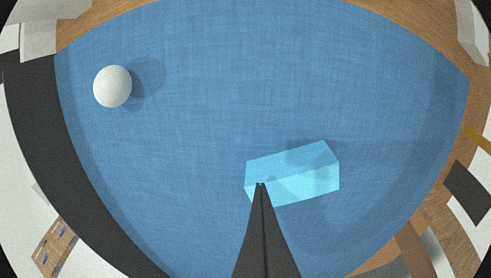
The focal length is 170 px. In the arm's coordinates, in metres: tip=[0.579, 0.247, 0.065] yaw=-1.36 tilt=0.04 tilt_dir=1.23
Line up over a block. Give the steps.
Block: at (295, 174)
Going straight down, the gripper lands at: (259, 142)
Error right in the picture ≈ 0.040 m
Error up in the picture ≈ -0.011 m
Picture right, in the arm's axes = (cos(yaw), sin(yaw)) = (cos(-1.36), sin(-1.36)) = (0.209, -0.978)
Picture up, in the arm's axes = (-sin(yaw), cos(yaw)) = (0.978, 0.209)
Move = error right · picture right + error up · picture up = 0.040 · (0.209, -0.978) + (-0.011) · (0.978, 0.209) = (-0.002, -0.041) m
New position = tip + move = (0.579, 0.247) + (-0.002, -0.041) = (0.577, 0.206) m
Length of the move = √((-0.002)² + (-0.041)²) = 0.041 m
Already lined up (within 0.02 m)? 0.041 ≥ 0.02, so no
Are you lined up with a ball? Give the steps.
Ball: at (112, 86)
Going straight down, the gripper lands at: (259, 142)
Error right in the picture ≈ -0.167 m
Error up in the picture ≈ 0.091 m
Picture right, in the arm's axes = (cos(yaw), sin(yaw)) = (cos(-1.36), sin(-1.36)) = (0.209, -0.978)
Picture up, in the arm's axes = (-sin(yaw), cos(yaw)) = (0.978, 0.209)
Move = error right · picture right + error up · picture up = -0.167 · (0.209, -0.978) + 0.091 · (0.978, 0.209) = (0.054, 0.182) m
New position = tip + move = (0.579, 0.247) + (0.054, 0.182) = (0.633, 0.429) m
Length of the move = √(0.054² + 0.182²) = 0.190 m
Lined up (within 0.02 m)? 0.190 ≥ 0.02, so no
